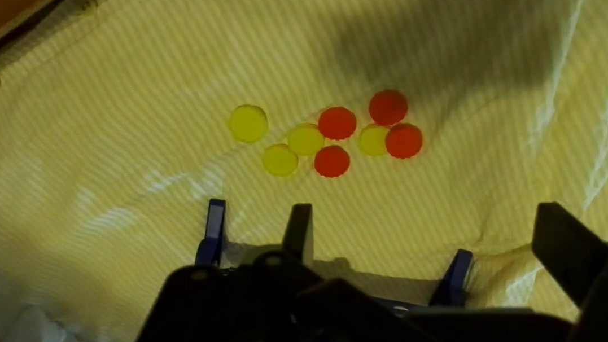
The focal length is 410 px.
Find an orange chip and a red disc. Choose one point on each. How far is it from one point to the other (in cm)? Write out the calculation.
Orange chip: pixel (403, 141), depth ~ 35.8 cm
Red disc: pixel (332, 156), depth ~ 37.0 cm
Gap in the image plane ~ 6.3 cm
Depth gap = 37.0 - 35.8 = 1.2 cm
Distance = sqrt(gap in the image plane**2 + depth gap**2) = sqrt(6.3**2 + 1.2**2) = 6.4 cm
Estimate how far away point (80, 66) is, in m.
0.330
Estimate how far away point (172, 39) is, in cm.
31.6
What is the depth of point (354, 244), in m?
0.421
